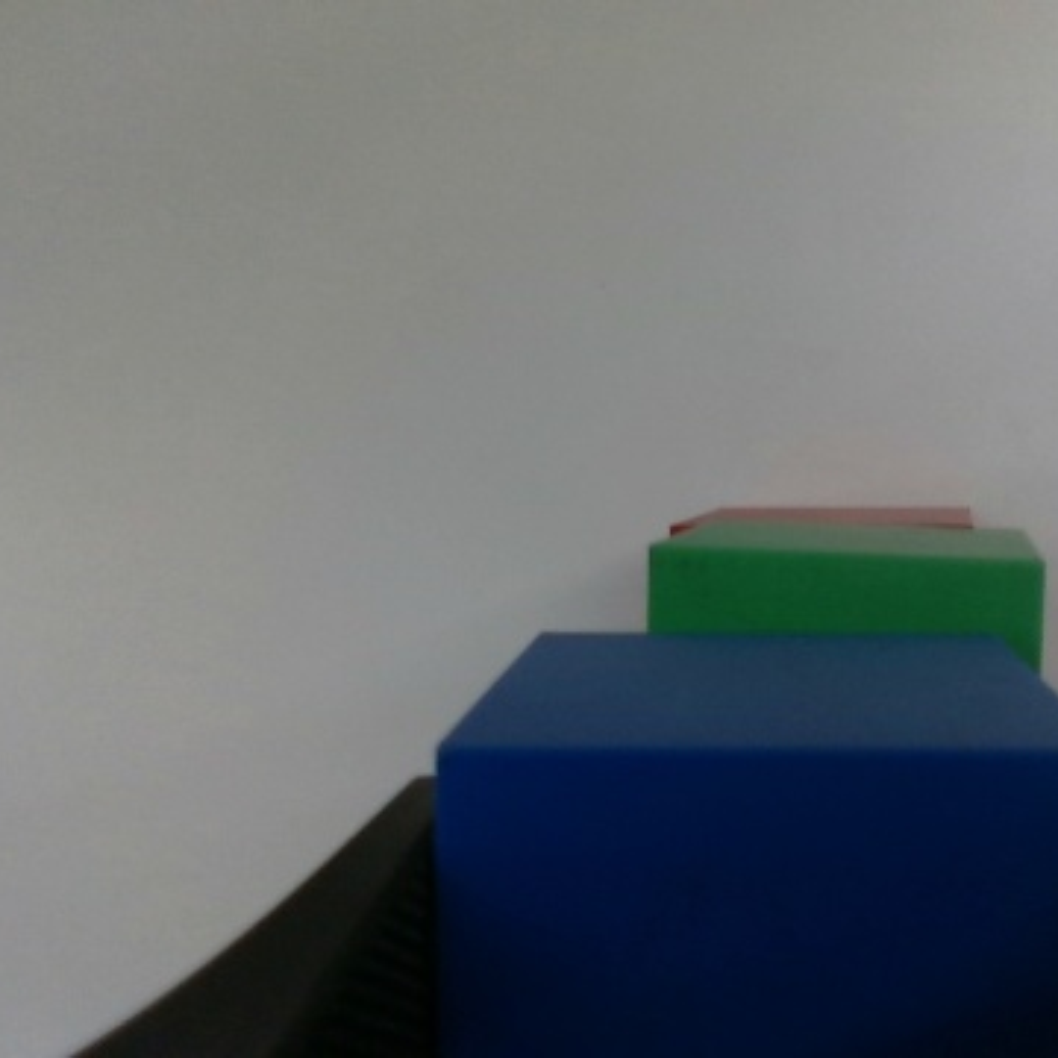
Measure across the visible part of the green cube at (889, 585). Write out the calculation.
Actual size ≈ 4.9 cm
Edges: (649, 562), (1041, 600)
Size in the image = √((1041 − 649)² + (600 − 562)²) = 394 px
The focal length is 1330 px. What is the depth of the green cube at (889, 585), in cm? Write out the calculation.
Depth = focal length × actual size ÷ size in the image = 1330 × 4.9 ÷ 394 = 16.5 cm
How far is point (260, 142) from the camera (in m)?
0.269
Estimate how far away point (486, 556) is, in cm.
26.8
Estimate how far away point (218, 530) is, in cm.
27.1
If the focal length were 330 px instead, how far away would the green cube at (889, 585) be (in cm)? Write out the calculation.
Depth = focal length × actual size ÷ size in the image = 330 × 4.9 ÷ 394 = 4.1 cm
